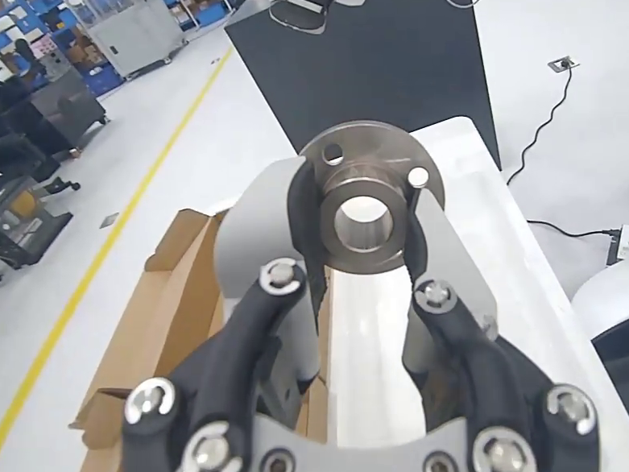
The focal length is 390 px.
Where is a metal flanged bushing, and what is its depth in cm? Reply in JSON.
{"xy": [366, 163], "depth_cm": 13.4}
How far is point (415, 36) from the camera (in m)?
1.190
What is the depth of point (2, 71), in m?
3.461
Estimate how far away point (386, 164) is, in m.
0.135
